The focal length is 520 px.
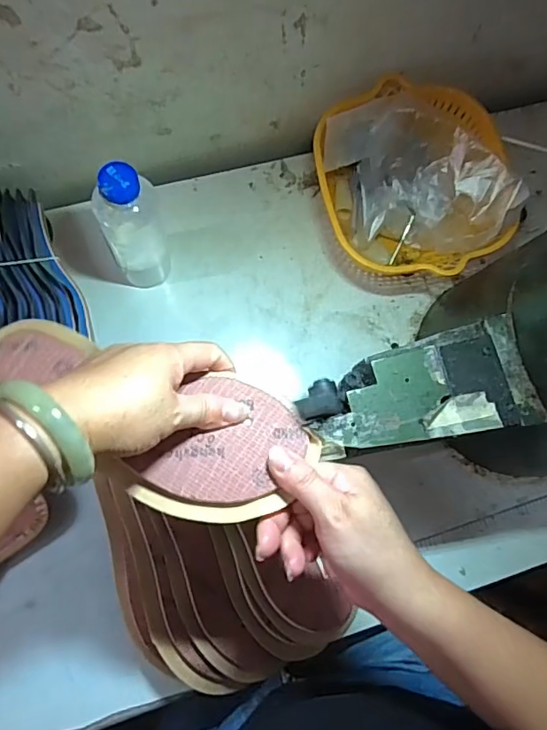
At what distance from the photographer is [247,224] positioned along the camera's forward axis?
1.954ft

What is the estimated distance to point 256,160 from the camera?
2.037 ft

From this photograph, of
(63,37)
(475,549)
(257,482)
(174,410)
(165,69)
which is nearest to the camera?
(174,410)

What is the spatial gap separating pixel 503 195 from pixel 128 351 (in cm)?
43.0

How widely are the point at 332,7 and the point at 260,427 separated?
37.1 cm

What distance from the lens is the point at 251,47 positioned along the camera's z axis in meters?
0.467

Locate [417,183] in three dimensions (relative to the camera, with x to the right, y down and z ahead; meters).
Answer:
(0.158, -0.199, 0.571)

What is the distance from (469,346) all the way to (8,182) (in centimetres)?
47.6

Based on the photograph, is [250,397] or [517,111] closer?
[250,397]

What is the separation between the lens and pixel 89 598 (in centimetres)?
49.9

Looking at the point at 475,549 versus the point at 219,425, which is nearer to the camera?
the point at 219,425

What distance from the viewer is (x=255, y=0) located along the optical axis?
0.422 metres

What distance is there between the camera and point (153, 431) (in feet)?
1.003

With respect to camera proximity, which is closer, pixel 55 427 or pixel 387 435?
pixel 55 427

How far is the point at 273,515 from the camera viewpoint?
0.352 metres

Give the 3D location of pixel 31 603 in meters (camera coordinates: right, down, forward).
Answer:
(-0.229, 0.226, 0.497)

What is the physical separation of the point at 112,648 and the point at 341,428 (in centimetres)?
31.8

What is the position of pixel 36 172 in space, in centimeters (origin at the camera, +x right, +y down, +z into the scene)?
(-24.3, -19.8, 53.6)

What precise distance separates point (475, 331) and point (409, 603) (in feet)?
0.685

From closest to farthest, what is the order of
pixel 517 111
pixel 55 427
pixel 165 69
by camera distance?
1. pixel 55 427
2. pixel 165 69
3. pixel 517 111

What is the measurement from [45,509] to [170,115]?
40.1 centimetres

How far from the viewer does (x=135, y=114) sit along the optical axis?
505mm

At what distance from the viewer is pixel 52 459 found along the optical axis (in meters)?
0.263
